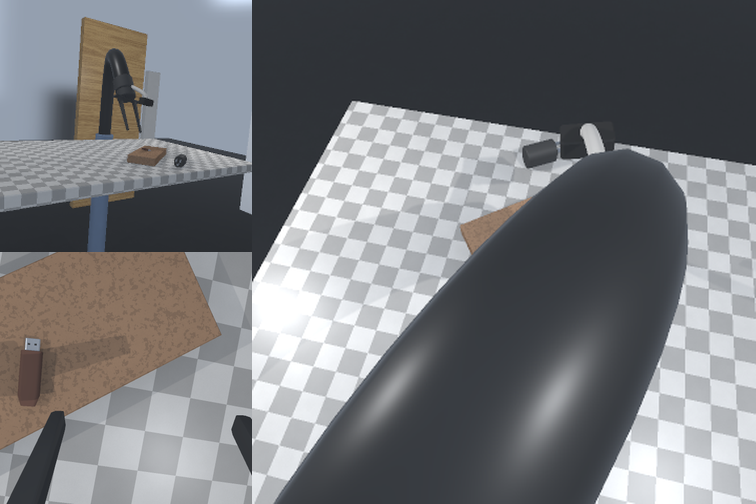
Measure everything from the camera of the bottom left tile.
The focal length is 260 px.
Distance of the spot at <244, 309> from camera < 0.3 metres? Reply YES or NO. YES.
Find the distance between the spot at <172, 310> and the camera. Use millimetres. Around 161 millimetres.
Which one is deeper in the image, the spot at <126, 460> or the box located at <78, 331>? The spot at <126, 460>.
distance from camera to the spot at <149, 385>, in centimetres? Around 19 centimetres.
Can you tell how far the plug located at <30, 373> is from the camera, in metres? Around 0.14 metres.
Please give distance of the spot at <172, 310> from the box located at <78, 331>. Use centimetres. Around 6 centimetres.
